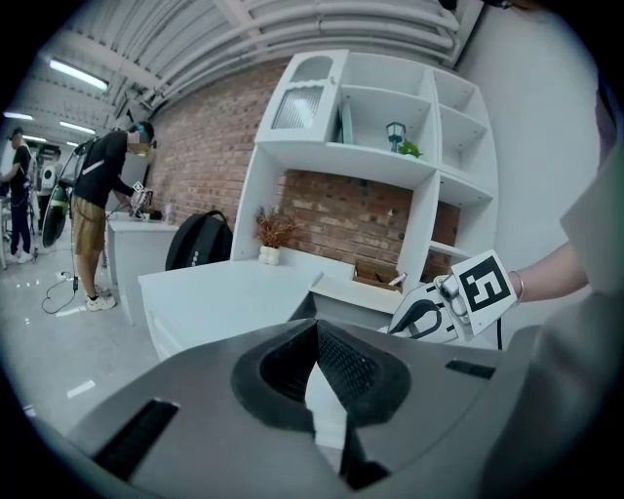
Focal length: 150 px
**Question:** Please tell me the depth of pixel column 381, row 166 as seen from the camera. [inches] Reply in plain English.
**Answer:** Relative to the camera, pixel column 381, row 166 sits at a depth of 20in.

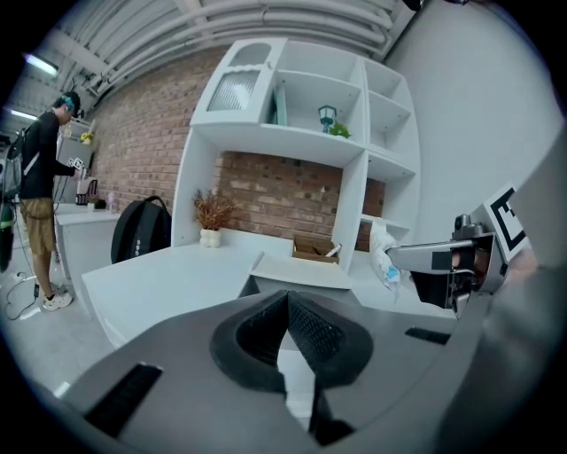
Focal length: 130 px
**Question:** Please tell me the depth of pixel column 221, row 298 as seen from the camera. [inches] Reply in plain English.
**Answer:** Relative to the camera, pixel column 221, row 298 sits at a depth of 10in.

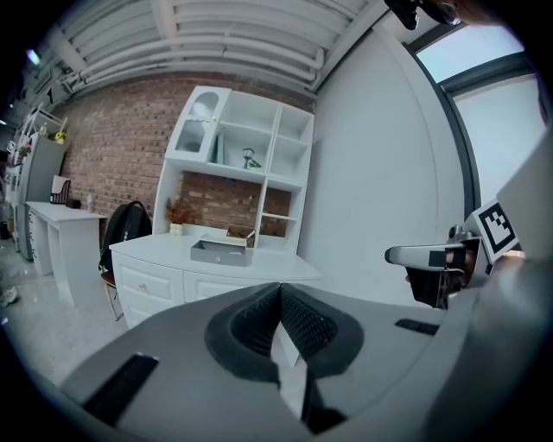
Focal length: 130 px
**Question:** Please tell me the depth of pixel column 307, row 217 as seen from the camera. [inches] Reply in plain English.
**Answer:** Relative to the camera, pixel column 307, row 217 sits at a depth of 47in.

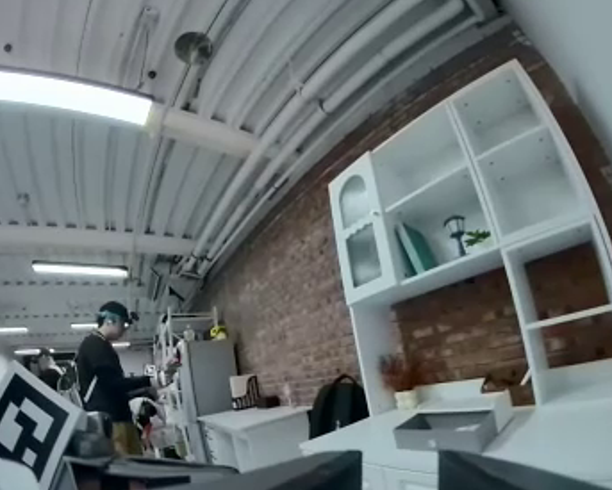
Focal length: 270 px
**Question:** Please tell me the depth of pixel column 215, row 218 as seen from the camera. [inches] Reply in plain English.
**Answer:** Relative to the camera, pixel column 215, row 218 sits at a depth of 106in.

